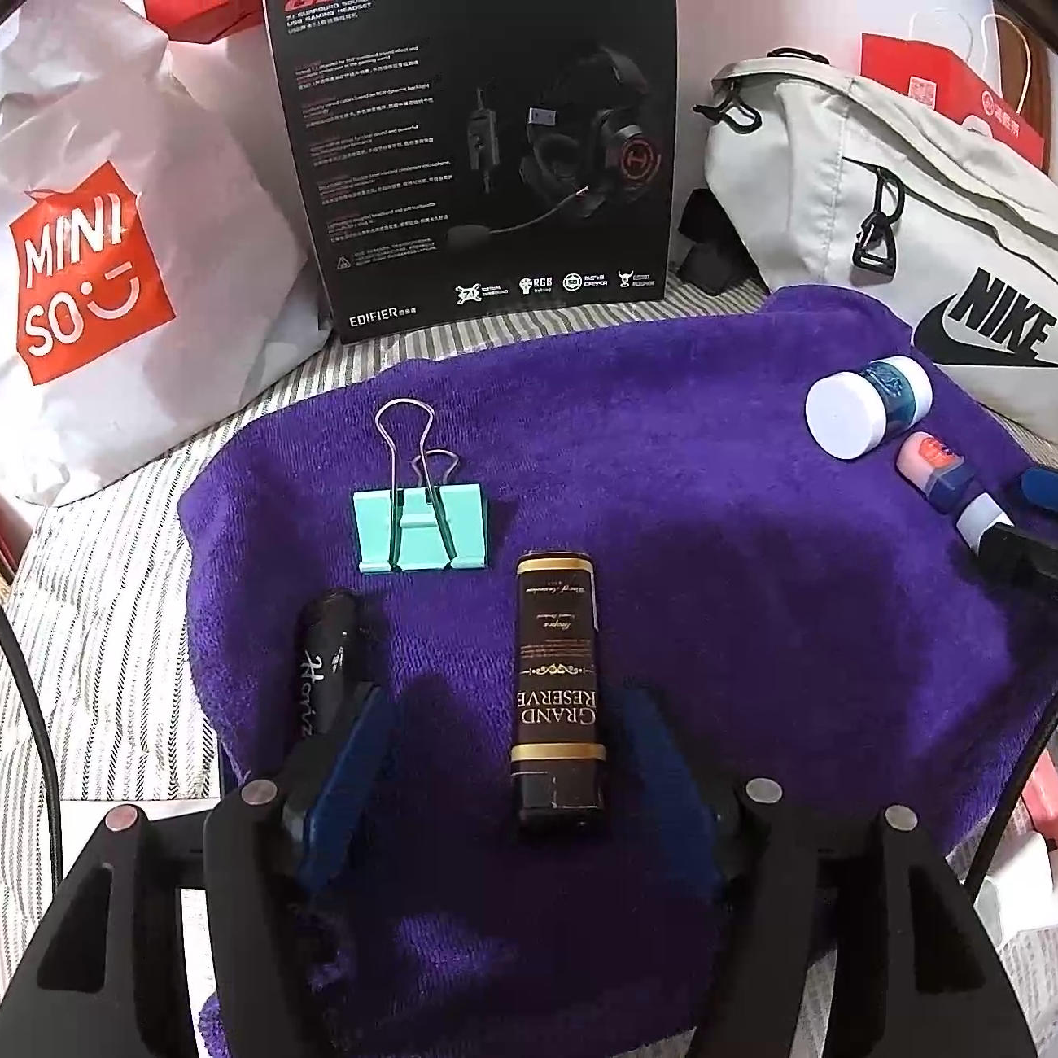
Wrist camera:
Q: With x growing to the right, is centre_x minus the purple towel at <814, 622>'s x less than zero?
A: yes
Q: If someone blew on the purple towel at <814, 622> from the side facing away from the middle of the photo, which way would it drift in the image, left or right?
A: left
